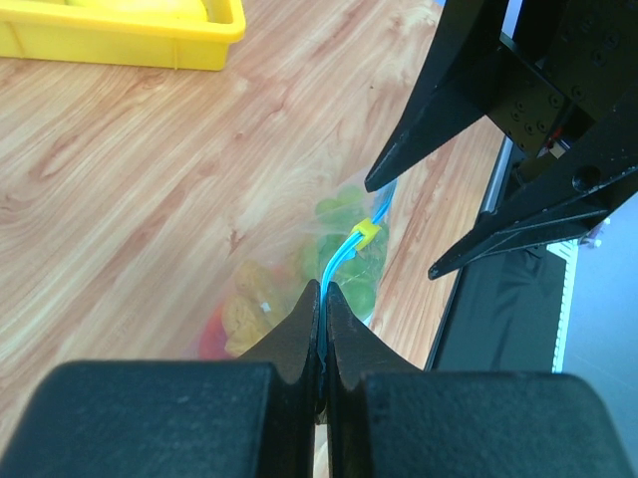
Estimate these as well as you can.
the point at (253, 218) z-depth (centimeters):
34.9
the point at (361, 51) depth (from camera) (centimeters):
48.6
greater camera distance (the point at (423, 208), the point at (64, 124)):
point at (423, 208)
the point at (619, 388) depth value (centimeters):
40.1
farther target (the point at (545, 260), the point at (36, 143)):
point at (545, 260)
the point at (36, 143)–the point at (361, 51) distance (centimeters):
36.6
3D distance between the point at (545, 260) and the point at (423, 208) (centimeters):
15.8
